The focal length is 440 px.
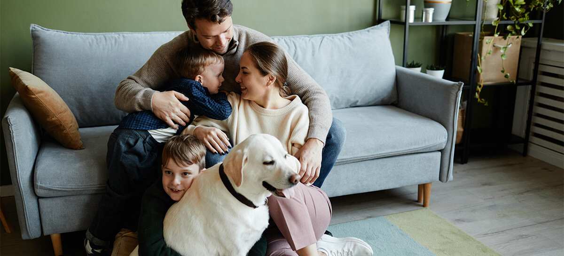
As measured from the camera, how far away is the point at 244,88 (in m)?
1.75

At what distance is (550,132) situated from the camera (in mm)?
2916

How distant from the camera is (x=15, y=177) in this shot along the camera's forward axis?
65.8 inches

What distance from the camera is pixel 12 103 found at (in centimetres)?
183

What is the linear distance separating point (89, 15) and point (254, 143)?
1637mm

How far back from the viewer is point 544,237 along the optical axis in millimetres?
1994

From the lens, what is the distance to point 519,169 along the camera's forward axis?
9.23 feet

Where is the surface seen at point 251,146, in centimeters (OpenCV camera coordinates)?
(-8, 5, 122)

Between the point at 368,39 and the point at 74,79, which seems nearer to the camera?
the point at 74,79

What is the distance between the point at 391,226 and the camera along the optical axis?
6.82 feet

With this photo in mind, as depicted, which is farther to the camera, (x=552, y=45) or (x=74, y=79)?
(x=552, y=45)

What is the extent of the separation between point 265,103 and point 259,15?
109cm

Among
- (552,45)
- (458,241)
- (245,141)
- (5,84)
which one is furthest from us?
(552,45)

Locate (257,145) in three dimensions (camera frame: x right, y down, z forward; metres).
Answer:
(-0.07, 0.05, 1.22)

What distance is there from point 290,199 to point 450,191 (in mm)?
1354

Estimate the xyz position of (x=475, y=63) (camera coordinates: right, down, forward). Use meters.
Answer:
(1.21, -0.40, 2.77)

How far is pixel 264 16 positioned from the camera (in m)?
2.68

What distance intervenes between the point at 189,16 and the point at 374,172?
1125mm

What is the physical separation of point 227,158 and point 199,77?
0.60 m

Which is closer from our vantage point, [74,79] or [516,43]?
[74,79]

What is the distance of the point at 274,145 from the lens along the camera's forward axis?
1246 millimetres

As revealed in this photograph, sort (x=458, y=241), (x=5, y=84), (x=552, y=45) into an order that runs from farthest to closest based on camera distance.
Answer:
(x=552, y=45), (x=5, y=84), (x=458, y=241)

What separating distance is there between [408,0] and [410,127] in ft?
2.89
